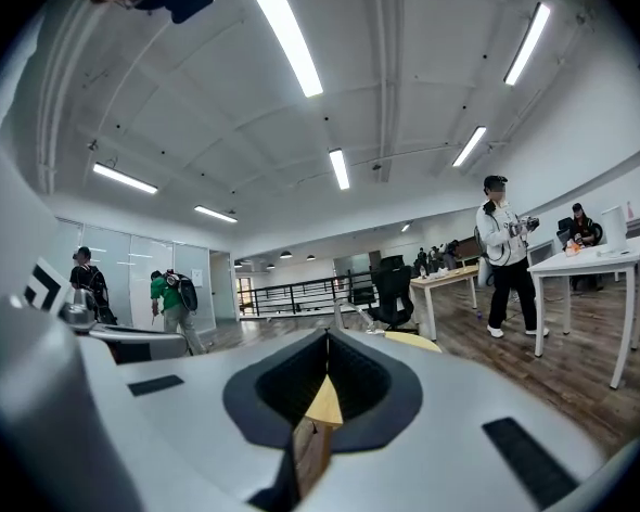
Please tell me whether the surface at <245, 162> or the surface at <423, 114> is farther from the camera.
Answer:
surface at <245, 162>
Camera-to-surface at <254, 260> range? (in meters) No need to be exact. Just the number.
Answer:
5.8
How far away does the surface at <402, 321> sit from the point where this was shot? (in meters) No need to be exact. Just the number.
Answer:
1.8
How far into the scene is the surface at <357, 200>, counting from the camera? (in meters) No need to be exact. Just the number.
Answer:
4.4
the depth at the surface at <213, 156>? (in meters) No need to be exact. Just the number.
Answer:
2.8
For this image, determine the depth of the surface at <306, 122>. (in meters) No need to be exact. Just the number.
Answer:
2.4
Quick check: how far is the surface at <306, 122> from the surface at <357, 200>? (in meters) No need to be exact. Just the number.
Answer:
2.5
